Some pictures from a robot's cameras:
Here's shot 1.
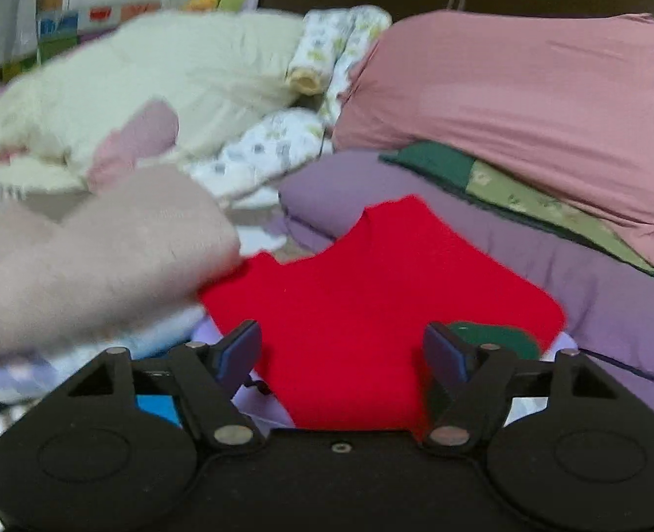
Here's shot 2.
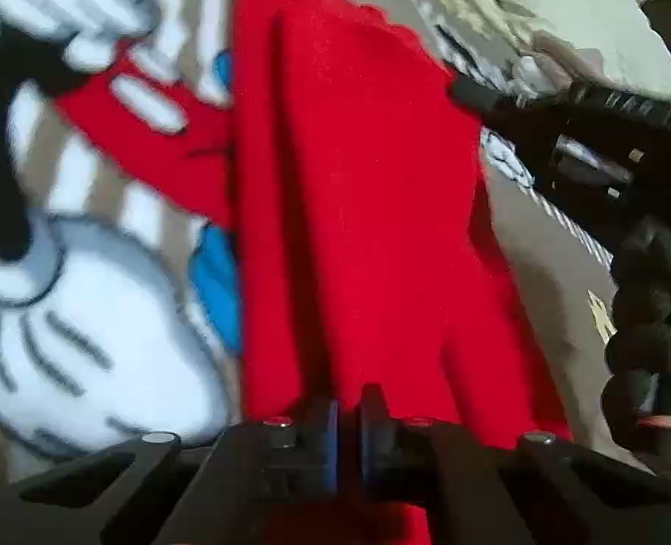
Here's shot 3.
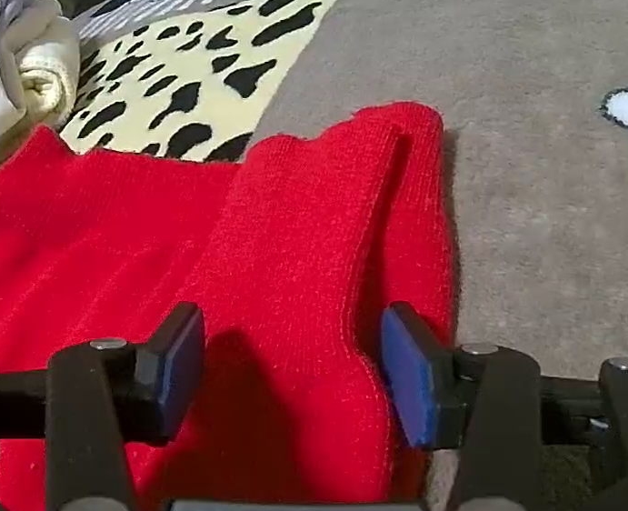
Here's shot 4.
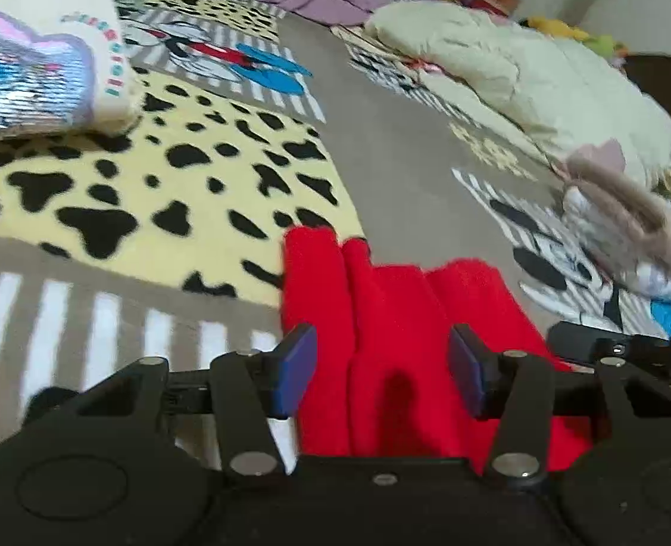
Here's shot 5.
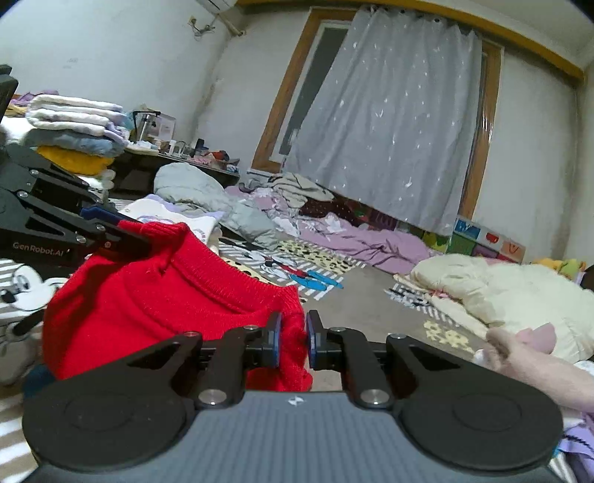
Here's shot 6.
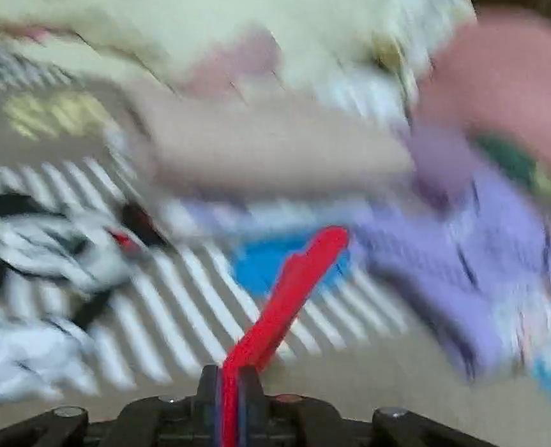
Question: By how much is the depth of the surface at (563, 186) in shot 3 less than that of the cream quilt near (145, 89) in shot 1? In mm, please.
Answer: 295 mm

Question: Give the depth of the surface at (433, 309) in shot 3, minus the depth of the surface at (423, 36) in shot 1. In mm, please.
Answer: -368 mm

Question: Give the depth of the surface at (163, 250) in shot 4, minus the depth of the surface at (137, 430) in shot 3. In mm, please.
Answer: 110 mm

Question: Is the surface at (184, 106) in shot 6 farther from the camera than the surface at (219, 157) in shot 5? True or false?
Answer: False

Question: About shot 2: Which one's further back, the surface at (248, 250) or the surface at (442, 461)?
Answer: The surface at (248, 250)

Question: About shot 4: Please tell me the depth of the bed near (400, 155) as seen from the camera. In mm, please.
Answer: 464 mm

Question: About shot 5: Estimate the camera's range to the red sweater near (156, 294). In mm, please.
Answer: 166 mm

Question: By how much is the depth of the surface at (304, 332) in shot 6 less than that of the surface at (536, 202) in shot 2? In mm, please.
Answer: 114 mm

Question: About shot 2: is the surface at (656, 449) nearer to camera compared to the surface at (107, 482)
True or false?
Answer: False

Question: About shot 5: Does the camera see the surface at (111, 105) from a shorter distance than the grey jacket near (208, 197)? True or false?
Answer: True

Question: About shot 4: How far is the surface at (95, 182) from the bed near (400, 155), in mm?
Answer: 329 mm

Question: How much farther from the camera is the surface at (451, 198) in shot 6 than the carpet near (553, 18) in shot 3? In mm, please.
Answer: 309 mm

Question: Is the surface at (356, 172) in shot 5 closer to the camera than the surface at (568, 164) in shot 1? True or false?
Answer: False

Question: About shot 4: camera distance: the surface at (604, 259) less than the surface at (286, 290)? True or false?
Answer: False

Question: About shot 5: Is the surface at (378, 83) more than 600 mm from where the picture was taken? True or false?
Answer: True

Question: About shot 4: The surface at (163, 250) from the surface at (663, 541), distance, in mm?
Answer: 216 mm

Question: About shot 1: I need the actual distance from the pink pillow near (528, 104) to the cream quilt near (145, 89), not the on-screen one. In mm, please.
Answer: 556 mm

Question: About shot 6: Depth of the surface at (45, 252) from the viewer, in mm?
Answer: 346 mm

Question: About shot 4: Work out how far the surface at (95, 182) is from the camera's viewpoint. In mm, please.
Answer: 220 mm

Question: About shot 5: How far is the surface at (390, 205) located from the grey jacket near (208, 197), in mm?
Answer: 1112 mm

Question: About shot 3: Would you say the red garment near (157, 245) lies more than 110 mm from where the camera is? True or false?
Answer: True

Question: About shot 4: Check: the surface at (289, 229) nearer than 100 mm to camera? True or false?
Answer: False

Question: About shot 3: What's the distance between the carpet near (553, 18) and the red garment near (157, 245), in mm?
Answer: 175 mm

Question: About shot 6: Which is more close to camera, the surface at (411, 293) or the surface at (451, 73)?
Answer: The surface at (411, 293)

